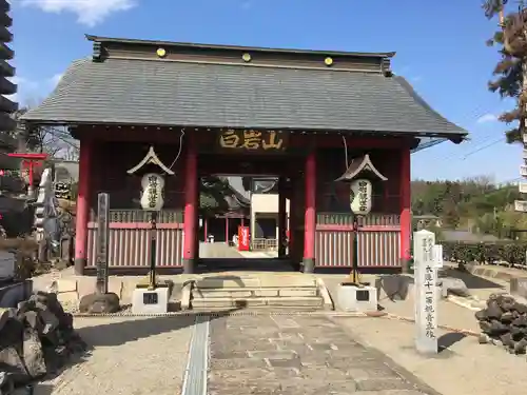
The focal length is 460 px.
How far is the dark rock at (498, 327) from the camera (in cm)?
817.2
